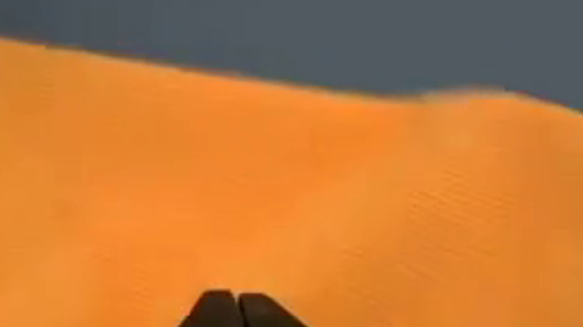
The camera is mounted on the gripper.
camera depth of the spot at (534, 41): 0.264 meters
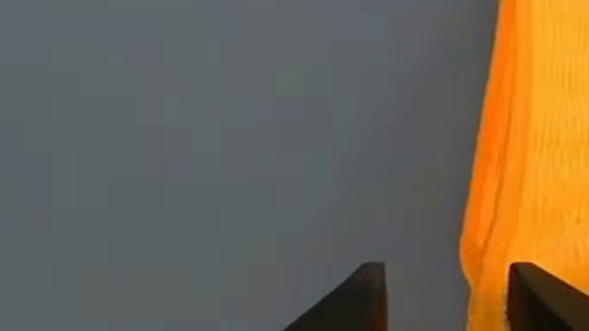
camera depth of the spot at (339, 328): 0.076 meters
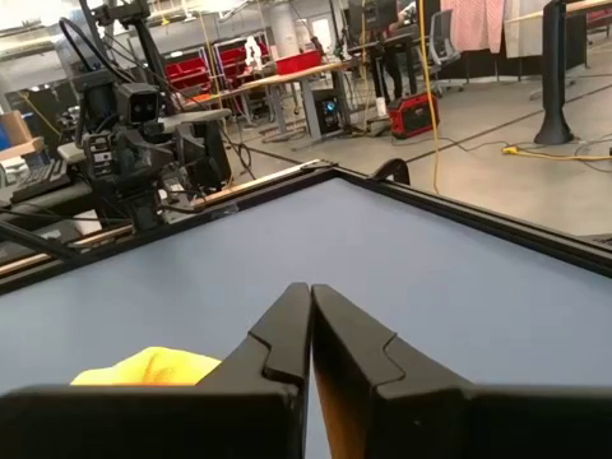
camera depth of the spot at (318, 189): 0.725 meters
